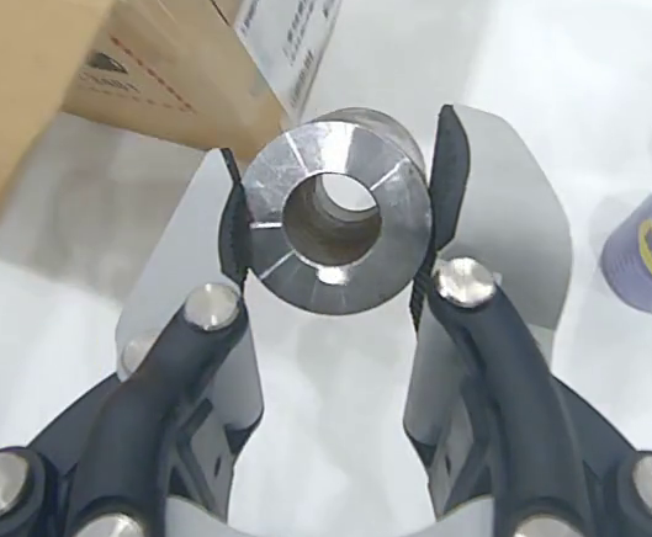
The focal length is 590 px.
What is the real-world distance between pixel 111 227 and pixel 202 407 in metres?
0.278

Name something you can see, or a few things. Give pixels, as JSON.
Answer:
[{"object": "short metal cylinder", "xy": [338, 222]}]

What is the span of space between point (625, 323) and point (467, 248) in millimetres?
217

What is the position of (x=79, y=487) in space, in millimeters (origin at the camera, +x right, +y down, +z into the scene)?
(-28, 24, 75)

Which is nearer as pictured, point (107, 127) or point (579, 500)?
point (579, 500)

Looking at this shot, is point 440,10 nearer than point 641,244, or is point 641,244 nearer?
point 641,244

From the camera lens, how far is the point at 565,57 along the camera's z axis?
296 mm

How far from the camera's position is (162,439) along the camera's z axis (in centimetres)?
7.9

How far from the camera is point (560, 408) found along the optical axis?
0.254ft

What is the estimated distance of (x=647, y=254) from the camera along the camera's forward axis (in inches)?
8.41

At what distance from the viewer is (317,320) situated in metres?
0.308

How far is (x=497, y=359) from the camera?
0.262ft

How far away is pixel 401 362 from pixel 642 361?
107 millimetres

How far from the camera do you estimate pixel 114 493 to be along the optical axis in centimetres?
7.3

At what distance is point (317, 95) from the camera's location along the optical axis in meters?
0.325

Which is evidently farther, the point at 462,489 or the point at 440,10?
the point at 440,10

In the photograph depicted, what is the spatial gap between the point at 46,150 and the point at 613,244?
12.36 inches

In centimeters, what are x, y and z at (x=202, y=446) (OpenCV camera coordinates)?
(-1.7, 2.3, 8.8)
